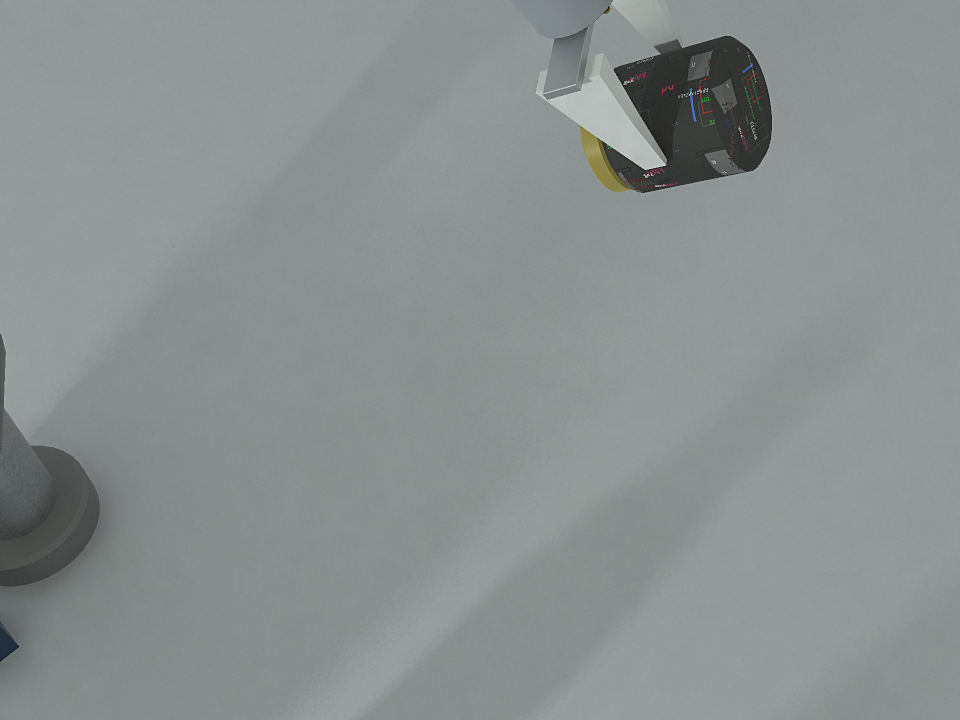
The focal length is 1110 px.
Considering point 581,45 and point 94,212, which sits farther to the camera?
point 94,212

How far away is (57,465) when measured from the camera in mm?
907

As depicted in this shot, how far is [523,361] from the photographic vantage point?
3.244 ft

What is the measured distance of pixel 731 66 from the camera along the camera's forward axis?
683 mm

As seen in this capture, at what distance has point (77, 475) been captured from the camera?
0.900 meters

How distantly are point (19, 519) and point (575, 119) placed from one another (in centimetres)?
52.6

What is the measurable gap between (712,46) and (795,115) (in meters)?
0.524

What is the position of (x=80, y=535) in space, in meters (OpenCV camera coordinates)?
(-0.318, 0.140, 0.884)

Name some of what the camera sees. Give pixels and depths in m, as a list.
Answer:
- jar (691,117): 0.678 m

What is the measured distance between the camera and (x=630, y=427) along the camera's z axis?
0.940 meters

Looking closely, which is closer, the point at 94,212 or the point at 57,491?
the point at 57,491

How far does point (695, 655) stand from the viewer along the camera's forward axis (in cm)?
81.5

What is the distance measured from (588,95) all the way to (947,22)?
0.802 meters

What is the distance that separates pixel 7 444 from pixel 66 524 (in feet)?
0.313

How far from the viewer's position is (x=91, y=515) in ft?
2.939

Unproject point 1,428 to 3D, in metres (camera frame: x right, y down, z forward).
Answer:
(-0.333, 0.048, 0.772)

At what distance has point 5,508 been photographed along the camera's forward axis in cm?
83.6

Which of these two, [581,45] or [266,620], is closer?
[581,45]
